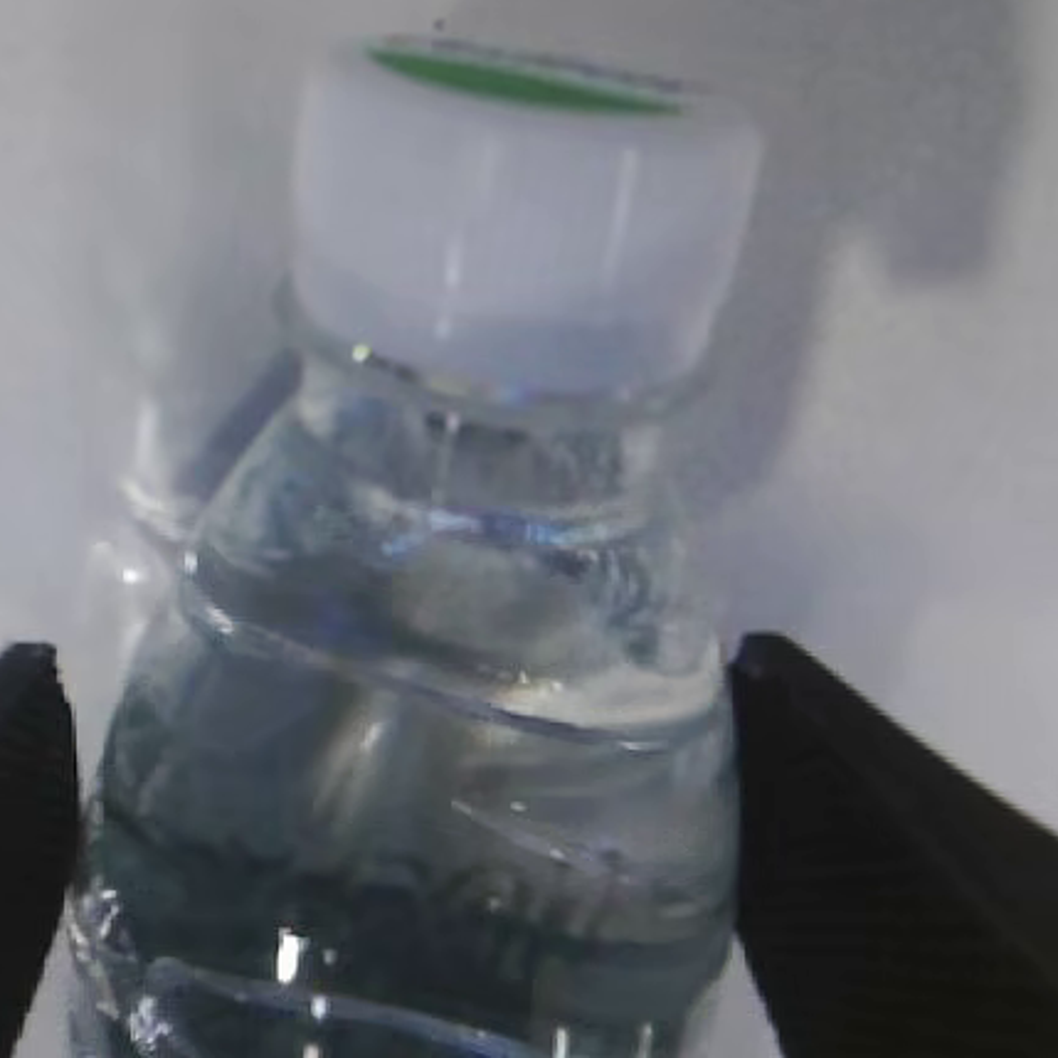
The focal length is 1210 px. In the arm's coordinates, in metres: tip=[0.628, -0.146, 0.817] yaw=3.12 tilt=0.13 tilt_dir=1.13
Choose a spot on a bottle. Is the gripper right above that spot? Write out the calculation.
Bottle: at (410, 810)
Spot straight below the gripper: (385, 672)
Offset right in the image ≈ 0.003 m
Offset up in the image ≈ 0.008 m (measured in the arm's xy plane; from this camera angle, the point appears below the landing spot)
Image right, in the arm's axes = (cos(yaw), sin(yaw)) = (cos(3.12), sin(3.12)) = (-1.000, 0.022)
Image up, in the arm's axes = (-sin(yaw), cos(yaw)) = (-0.022, -1.000)
Move = offset right · image right + offset up · image up = 0.003 · (-1.000, 0.022) + 0.008 · (-0.022, -1.000) = (-0.003, -0.008) m
New position = tip + move = (0.628, -0.146) + (-0.003, -0.008) = (0.625, -0.154) m
Length of the move = √((-0.003)² + (-0.008)²) = 0.009 m
Lined up (within 0.02 m)? 0.009 < 0.02, so yes
